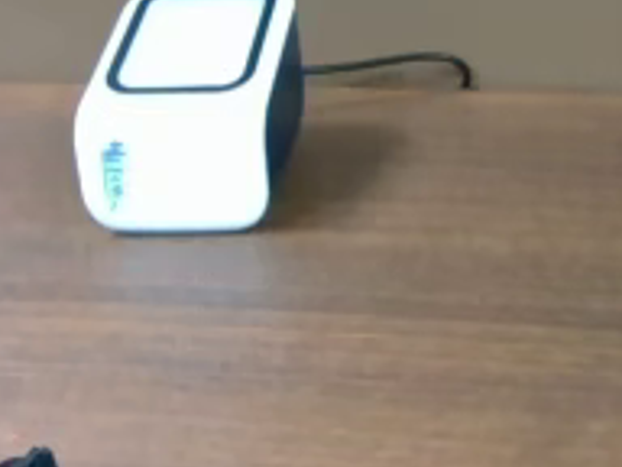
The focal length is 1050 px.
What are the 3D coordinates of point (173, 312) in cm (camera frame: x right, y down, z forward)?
(-5.4, 3.2, 47.3)

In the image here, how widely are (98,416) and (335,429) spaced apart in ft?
0.29

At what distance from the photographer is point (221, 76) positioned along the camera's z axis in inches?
20.26

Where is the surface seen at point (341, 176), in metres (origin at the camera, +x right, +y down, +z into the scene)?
(0.018, -0.030, 0.556)

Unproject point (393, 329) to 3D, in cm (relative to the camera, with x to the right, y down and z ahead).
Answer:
(3.5, 3.8, 43.5)

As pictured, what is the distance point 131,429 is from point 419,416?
10.3 centimetres

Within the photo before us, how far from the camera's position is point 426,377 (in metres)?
0.41

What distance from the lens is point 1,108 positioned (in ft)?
2.27

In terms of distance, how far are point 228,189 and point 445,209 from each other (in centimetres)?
10.1

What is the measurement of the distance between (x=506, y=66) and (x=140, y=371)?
29.6 cm

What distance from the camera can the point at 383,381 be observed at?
0.41m

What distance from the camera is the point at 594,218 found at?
0.48 m

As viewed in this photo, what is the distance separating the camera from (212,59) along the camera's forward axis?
52.3 centimetres

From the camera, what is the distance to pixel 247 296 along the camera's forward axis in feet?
1.55

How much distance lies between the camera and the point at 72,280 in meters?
0.51

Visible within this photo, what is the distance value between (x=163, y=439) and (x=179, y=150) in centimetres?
14.7

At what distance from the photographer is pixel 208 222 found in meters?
0.52

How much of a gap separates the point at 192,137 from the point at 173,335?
93 mm
